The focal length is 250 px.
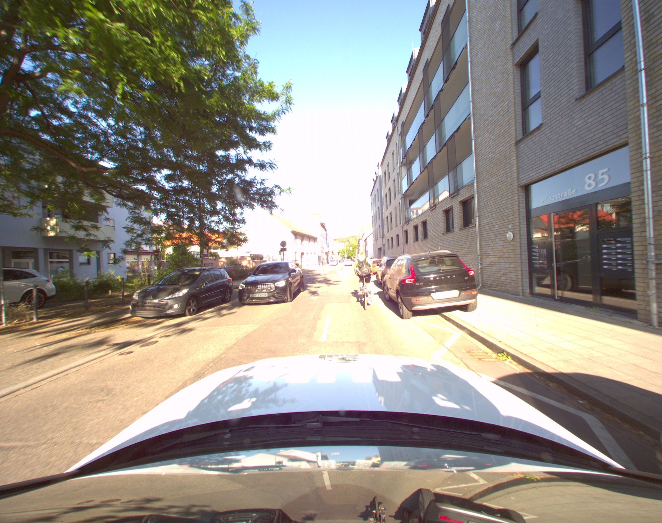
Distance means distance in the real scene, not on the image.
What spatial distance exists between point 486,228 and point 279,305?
813 centimetres

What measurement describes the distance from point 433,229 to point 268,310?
1115 cm

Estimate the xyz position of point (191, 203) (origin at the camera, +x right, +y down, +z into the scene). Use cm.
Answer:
(-535, -206, 923)

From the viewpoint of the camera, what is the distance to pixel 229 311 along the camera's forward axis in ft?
28.0

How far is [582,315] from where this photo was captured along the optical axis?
5035 mm

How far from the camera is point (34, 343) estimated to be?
525 centimetres

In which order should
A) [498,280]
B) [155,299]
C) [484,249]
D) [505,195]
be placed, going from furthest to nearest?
[484,249] → [498,280] → [505,195] → [155,299]

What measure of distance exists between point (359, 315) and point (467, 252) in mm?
6599

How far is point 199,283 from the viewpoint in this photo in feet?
28.2

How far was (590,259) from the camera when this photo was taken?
18.1ft

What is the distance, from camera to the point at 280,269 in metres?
12.8

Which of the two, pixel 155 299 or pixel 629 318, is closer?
pixel 629 318

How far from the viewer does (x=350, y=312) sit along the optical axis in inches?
278

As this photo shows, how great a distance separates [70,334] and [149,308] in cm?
167

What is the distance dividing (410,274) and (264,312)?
4561 mm

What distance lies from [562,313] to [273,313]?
23.4 feet

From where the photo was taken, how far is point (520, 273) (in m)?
7.58

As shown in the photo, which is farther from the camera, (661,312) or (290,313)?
(290,313)

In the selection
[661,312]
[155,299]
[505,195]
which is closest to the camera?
[661,312]

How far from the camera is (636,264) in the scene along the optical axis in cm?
446

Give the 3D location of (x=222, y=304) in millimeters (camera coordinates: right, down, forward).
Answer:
(-4548, 1769, 9993)

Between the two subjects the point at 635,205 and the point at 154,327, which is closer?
the point at 635,205

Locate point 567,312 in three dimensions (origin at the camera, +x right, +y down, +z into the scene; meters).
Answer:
(5.04, 1.12, 5.38)
